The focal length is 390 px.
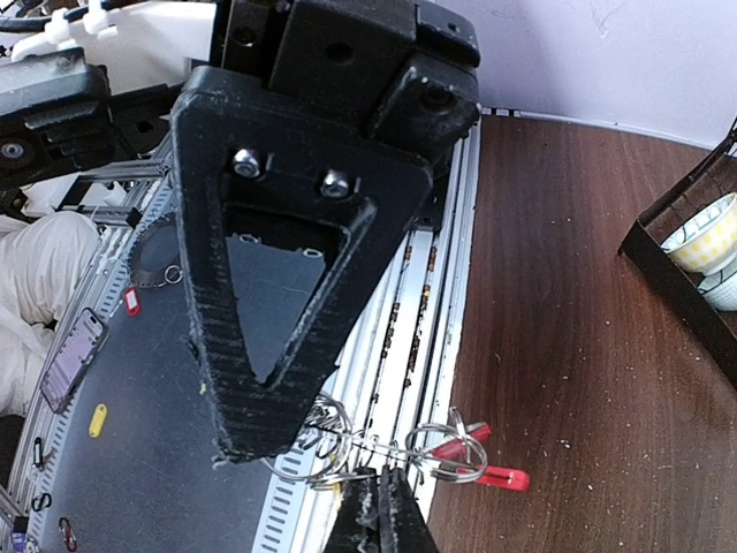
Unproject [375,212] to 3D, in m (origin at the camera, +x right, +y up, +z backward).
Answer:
(0.000, 0.014, -0.090)

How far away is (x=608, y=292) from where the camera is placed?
0.394 metres

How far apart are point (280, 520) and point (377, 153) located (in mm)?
380

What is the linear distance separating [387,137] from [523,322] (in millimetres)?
355

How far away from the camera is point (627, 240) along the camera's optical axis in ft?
1.238

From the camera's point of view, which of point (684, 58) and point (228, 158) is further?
point (684, 58)

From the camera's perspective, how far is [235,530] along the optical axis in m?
0.330

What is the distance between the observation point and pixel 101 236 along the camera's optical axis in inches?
22.89

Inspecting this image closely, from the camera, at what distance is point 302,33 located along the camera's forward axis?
0.069m

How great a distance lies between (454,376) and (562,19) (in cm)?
52.5

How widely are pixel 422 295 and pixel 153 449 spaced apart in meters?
0.370

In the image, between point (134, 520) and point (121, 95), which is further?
point (134, 520)

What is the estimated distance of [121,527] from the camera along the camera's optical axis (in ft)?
1.107

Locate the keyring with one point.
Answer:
[451, 452]

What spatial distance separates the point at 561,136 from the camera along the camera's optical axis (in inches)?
20.49

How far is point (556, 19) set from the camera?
454 millimetres

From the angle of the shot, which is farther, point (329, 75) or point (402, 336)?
point (402, 336)

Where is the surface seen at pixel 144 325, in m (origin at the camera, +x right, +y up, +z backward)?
(-0.314, -0.072, -0.471)
